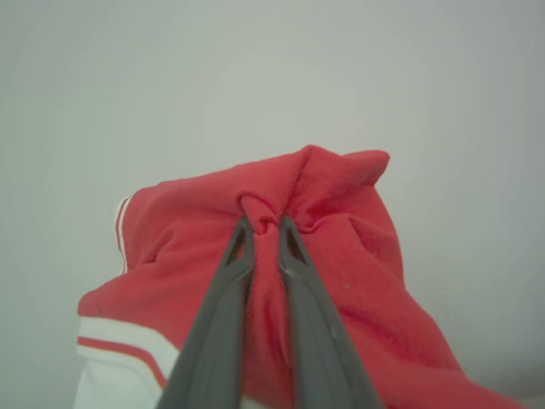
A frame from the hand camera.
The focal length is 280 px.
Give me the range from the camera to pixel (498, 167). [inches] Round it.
16 in

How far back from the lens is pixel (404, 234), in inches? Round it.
16 in

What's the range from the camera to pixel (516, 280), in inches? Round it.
18 in

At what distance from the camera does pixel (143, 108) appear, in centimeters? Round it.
36 cm

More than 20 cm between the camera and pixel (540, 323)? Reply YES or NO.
YES

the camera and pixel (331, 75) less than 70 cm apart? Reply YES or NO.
YES

